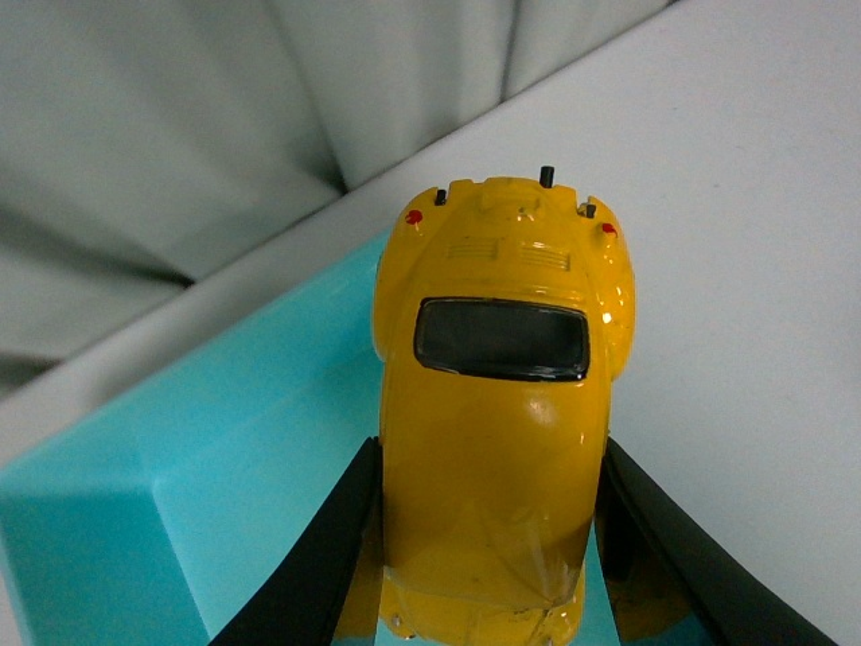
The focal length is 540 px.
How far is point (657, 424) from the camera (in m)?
0.310
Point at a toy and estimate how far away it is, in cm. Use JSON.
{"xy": [503, 299], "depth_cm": 8.1}
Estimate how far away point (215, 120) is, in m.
0.247
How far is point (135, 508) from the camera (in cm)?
31.1
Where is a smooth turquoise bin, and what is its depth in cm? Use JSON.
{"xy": [148, 518], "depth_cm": 31.7}
